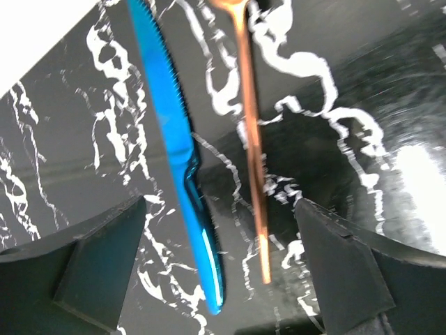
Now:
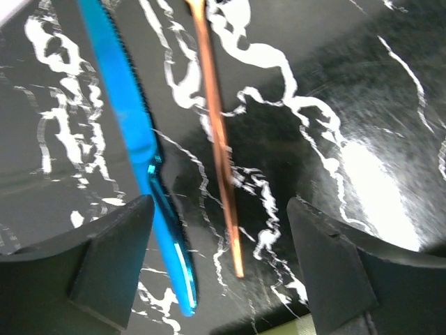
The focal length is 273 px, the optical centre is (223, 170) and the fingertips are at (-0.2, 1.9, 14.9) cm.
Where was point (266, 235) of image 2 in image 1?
[295, 245]
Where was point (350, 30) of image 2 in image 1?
[400, 38]
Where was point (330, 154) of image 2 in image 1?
[370, 168]
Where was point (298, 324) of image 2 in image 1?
out of view
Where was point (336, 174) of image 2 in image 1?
[375, 189]
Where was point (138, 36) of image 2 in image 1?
[182, 45]
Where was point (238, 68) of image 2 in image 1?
[277, 77]
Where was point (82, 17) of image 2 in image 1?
[133, 25]
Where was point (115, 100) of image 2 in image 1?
[158, 105]
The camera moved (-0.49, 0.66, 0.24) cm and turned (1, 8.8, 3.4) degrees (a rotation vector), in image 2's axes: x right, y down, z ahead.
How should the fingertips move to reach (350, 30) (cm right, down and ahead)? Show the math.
Match in image 1: (400, 38)
Lens distortion: small
Without the rotation = (400, 38) rotated by (-1, -8.8, -3.4) degrees = (337, 46)
Disparity in y = 46 − 30 = 16 px
Pixels from centre = 46 − 170 = -124 px
Depth = (focal length × move down − pixels from centre × move ahead) / disparity = (273 × 0.66 − (-124) × 0.24) / 16 = (180.18 − (-29.76)) / 16 = 209.94 / 16 = 13.1 cm
Right of the camera = (x − centre x) × depth / focal length = (350 − 223) × 13.1 / 273 = 6.1 cm
Down from the camera = (y − centre y) × depth / focal length = (30 − 170) × 13.1 / 273 = -6.7 cm
Offset = (right, down, depth) − fingertips = (6.1, -6.7, 13.1) − (-0.2, 1.9, 14.9) = (6.3, -8.6, -1.8) cm
Is that point where the fingertips would close? no
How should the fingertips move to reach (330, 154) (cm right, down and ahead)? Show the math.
Match in image 1: (370, 168)
Lens distortion: small
Without the rotation = (370, 168) rotated by (-1, -8.8, -3.4) degrees = (319, 166)
Disparity in y = 166 − 154 = 12 px
Pixels from centre = 166 − 170 = -4 px
Depth = (focal length × move down − pixels from centre × move ahead) / disparity = (273 × 0.66 − (-4) × 0.24) / 12 = (180.18 − (-0.96)) / 12 = 181.14 / 12 = 15.1 cm
Right of the camera = (x − centre x) × depth / focal length = (330 − 223) × 15.1 / 273 = 5.9 cm
Down from the camera = (y − centre y) × depth / focal length = (154 − 170) × 15.1 / 273 = -0.9 cm
Offset = (right, down, depth) − fingertips = (5.9, -0.9, 15.1) − (-0.2, 1.9, 14.9) = (6.1, -2.8, 0.2) cm
Is that point where the fingertips would close? no
